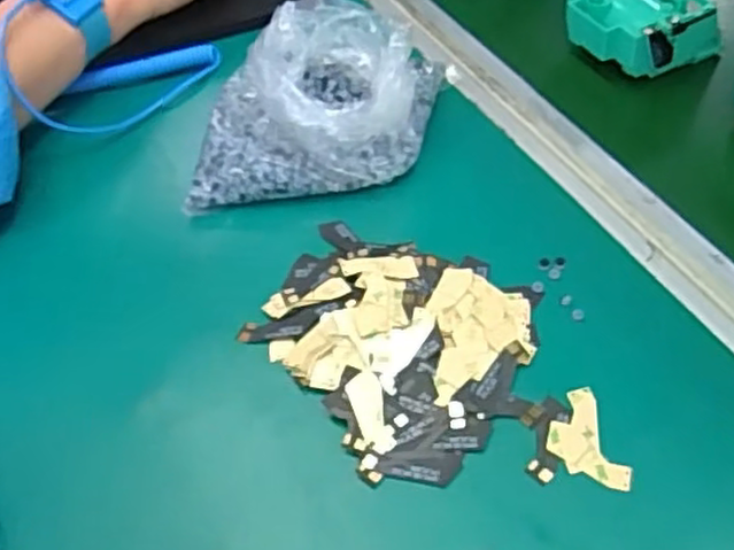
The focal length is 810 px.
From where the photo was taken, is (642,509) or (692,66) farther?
(692,66)

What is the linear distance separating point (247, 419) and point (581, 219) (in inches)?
7.45

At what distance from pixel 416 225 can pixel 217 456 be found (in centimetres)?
14.9

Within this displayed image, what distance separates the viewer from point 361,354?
1.161 ft

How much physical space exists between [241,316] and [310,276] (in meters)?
0.038

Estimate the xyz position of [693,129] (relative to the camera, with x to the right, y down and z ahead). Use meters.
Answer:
(0.189, -0.085, 0.457)

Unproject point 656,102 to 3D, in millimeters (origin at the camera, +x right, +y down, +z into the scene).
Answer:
(173, -103, 470)

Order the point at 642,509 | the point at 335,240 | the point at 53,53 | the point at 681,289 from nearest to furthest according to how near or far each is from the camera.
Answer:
the point at 642,509 → the point at 681,289 → the point at 335,240 → the point at 53,53

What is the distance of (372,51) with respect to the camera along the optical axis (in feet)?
1.526

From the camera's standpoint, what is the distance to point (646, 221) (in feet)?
1.307

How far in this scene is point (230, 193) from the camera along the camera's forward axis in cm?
43.1

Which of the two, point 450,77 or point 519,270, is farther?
point 450,77

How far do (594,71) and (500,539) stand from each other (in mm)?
296

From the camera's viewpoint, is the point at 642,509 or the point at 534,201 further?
the point at 534,201

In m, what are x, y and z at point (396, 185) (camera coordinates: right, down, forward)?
(0.016, -0.048, 0.432)

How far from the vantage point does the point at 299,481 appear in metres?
0.329

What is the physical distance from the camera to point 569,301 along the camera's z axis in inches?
14.50

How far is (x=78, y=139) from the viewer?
487 millimetres

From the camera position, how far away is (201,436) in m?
0.352

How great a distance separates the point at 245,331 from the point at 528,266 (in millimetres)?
138

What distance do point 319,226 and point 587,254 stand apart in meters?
0.136

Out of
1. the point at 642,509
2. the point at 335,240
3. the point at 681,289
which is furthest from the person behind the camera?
the point at 335,240

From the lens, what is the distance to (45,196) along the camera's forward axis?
18.18 inches
